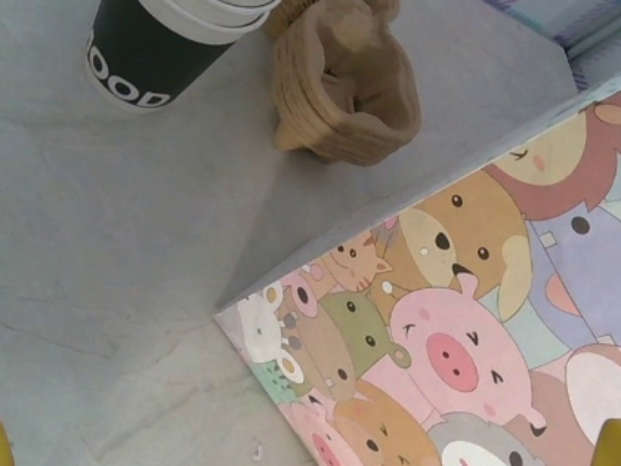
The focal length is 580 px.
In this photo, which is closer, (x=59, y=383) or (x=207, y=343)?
(x=59, y=383)

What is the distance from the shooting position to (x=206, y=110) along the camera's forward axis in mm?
418

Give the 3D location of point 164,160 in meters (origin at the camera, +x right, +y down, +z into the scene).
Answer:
(-0.096, -0.048, 0.380)

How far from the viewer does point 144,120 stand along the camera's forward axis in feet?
1.253

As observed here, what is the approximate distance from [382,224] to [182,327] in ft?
0.529

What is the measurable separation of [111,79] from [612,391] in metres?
0.308

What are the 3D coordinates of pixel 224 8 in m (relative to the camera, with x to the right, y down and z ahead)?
(-0.043, -0.111, 0.284)

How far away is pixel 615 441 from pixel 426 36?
0.622m

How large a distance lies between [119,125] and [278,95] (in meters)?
0.110

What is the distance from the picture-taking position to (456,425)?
25.0cm

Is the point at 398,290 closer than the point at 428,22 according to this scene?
Yes

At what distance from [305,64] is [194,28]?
0.100m

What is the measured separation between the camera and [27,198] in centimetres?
31.6

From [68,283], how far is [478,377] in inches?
8.54

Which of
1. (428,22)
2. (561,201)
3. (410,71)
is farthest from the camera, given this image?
(428,22)

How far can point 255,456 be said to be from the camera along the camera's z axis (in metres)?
0.342

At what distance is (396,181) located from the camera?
52.1cm

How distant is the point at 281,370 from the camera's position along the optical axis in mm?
331

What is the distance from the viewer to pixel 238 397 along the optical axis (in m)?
0.350

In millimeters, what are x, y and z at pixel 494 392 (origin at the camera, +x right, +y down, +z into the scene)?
(72, 63, 229)

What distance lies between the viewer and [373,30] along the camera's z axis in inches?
17.42

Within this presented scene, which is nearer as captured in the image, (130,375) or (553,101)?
(130,375)

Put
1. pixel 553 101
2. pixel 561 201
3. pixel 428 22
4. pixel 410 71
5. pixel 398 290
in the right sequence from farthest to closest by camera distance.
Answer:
pixel 553 101 → pixel 428 22 → pixel 410 71 → pixel 398 290 → pixel 561 201
